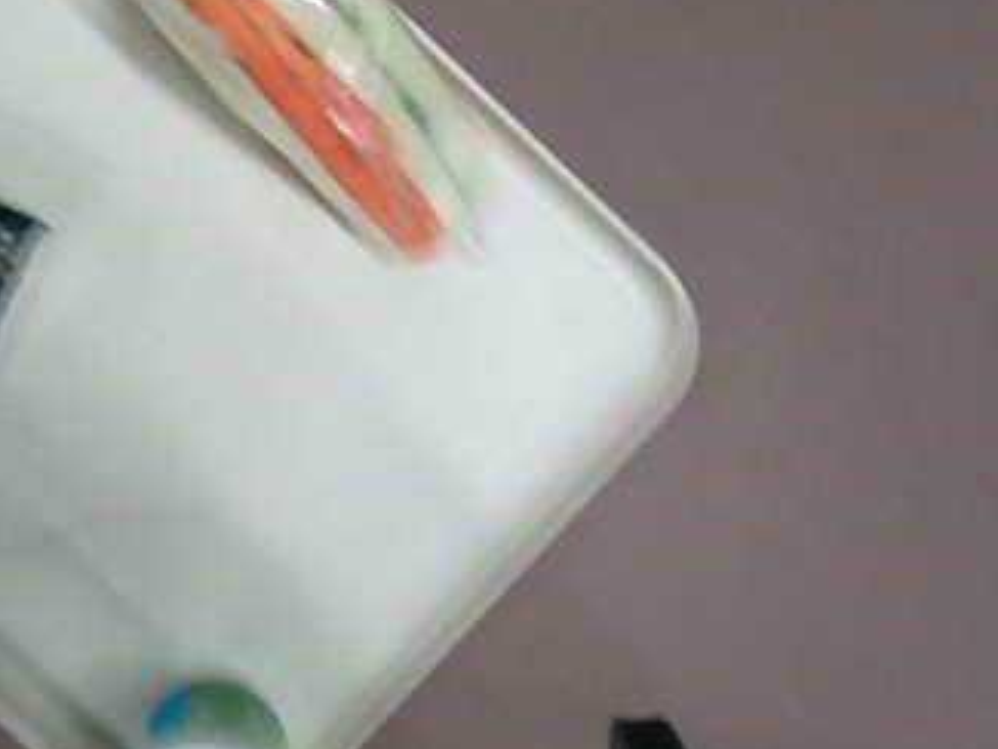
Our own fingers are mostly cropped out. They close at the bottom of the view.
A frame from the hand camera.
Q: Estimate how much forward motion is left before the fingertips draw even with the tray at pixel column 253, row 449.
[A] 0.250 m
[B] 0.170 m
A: [A]
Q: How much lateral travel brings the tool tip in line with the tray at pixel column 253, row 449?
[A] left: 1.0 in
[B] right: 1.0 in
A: [A]
